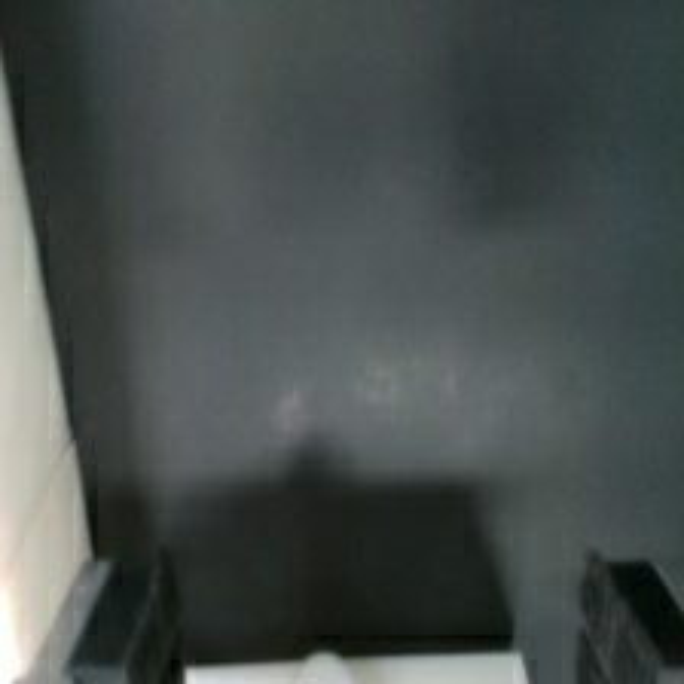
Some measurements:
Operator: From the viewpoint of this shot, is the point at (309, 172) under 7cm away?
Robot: No
